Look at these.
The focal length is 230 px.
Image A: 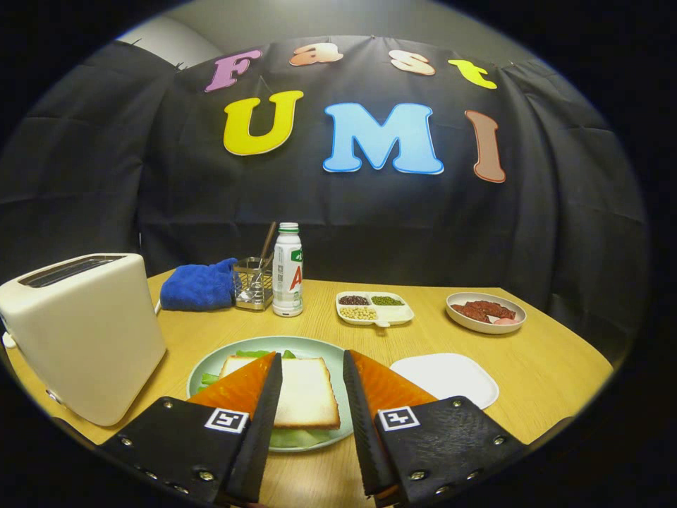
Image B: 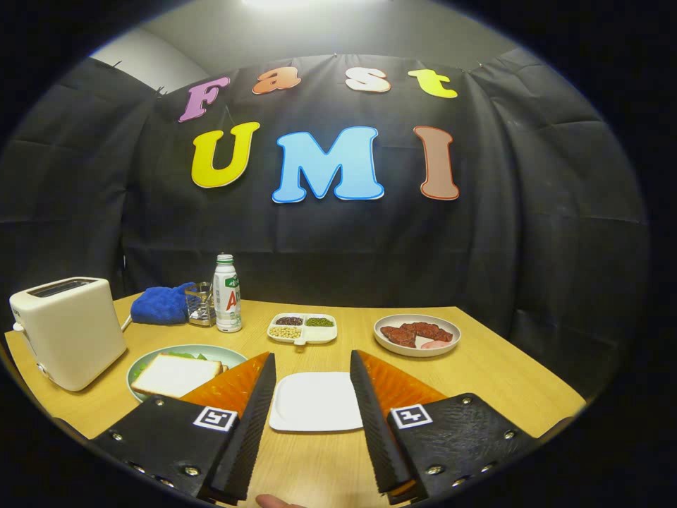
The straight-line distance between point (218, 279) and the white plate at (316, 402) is 14.7 inches.
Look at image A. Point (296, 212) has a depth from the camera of 27.5 inches.
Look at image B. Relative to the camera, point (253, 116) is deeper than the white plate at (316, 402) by 20.2 inches.
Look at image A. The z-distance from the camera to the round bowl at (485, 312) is 17.1 inches.
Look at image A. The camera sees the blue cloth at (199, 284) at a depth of 16.9 inches.
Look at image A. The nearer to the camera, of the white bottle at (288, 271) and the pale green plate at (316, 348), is the pale green plate.
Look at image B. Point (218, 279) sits 18.6 inches from the camera.
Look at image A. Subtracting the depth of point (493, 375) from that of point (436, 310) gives 10.5 inches.
